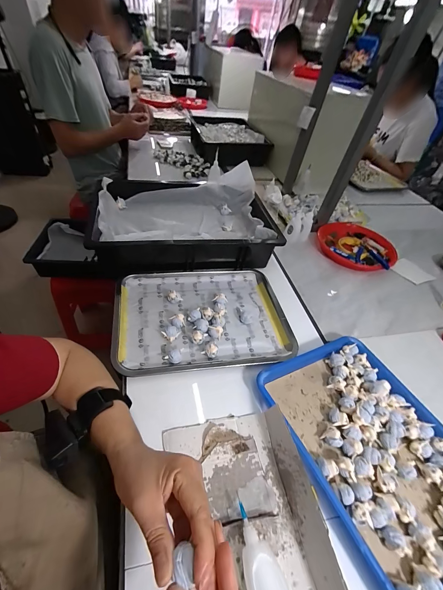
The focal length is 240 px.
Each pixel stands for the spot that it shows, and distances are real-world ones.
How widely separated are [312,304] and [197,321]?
0.283 meters

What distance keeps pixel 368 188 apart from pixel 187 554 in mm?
1356

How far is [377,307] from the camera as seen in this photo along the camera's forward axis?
60.9 centimetres

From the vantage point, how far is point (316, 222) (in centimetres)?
81.8

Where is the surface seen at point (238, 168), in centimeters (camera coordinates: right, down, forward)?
(4.0, -35.9, 76.5)

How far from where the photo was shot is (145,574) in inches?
9.06

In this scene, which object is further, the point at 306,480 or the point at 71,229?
the point at 71,229

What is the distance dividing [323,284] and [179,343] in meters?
0.408

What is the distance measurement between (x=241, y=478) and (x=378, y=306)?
0.504 meters

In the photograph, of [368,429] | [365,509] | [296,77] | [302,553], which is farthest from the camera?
[296,77]

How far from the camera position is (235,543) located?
26.3 cm

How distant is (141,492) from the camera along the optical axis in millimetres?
179

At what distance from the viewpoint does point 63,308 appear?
101.4 centimetres

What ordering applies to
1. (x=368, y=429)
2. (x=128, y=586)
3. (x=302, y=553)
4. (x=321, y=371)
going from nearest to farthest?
(x=128, y=586), (x=302, y=553), (x=368, y=429), (x=321, y=371)

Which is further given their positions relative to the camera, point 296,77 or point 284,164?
point 296,77

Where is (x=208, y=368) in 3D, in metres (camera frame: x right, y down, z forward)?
(-0.025, 0.132, 0.406)

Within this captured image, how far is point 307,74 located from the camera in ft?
5.349

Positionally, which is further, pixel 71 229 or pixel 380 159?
pixel 380 159

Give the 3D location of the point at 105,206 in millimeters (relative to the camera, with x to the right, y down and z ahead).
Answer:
(-330, -240, 677)

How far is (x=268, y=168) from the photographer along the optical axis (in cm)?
139.2

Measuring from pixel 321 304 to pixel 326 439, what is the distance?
30.7 centimetres

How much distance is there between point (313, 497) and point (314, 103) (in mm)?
1029

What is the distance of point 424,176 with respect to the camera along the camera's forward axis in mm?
2250
